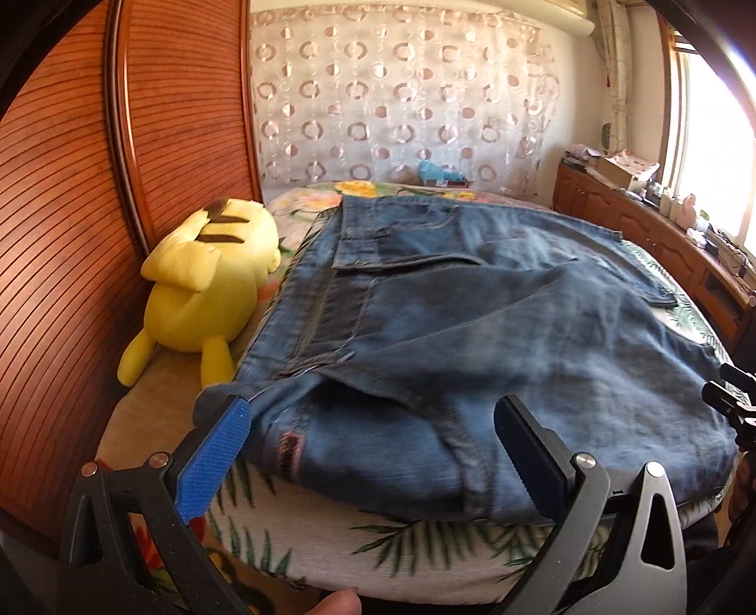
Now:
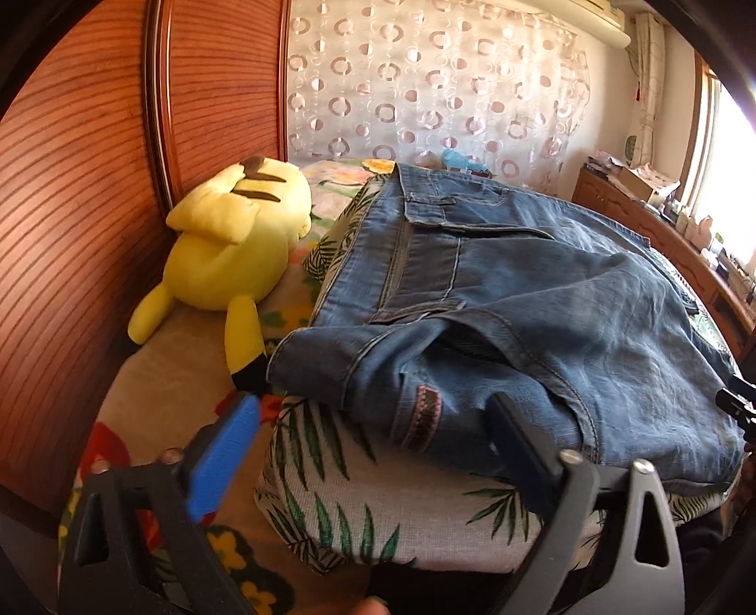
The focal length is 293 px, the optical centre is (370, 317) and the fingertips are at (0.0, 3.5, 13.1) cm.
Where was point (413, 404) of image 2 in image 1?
[275, 448]
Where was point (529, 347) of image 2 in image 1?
[425, 389]
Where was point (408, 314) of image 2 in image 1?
[303, 366]
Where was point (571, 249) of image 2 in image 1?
[497, 272]
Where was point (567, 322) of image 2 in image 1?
[458, 365]
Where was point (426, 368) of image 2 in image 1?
[313, 415]
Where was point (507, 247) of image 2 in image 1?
[421, 282]
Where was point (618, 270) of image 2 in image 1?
[546, 291]
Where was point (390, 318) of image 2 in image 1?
[292, 370]
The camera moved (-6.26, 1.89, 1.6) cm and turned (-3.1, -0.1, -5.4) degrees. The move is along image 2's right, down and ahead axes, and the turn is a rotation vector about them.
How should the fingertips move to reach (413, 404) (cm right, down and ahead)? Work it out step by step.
In image 1: (275, 448)
Lens distortion: too large to triangulate
Depth ~ 11.0 cm
Right of the camera ~ 1.7 cm
Down from the camera ~ 3.4 cm
Offset = (right, down, depth) - fingertips = (1.7, 3.4, 11.0) - (0.0, 3.5, 13.1) = (1.7, -0.1, -2.1) cm
Would closing now pinch that exact spot? yes
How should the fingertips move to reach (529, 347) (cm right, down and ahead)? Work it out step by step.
In image 1: (425, 389)
Lens distortion: too large to triangulate
Depth ~ 14.4 cm
Right of the camera ~ 8.8 cm
Down from the camera ~ 1.7 cm
Offset = (right, down, depth) - fingertips = (8.8, 1.7, 14.4) - (0.0, 3.5, 13.1) = (8.8, -1.8, 1.3) cm
Would closing now pinch that exact spot? no
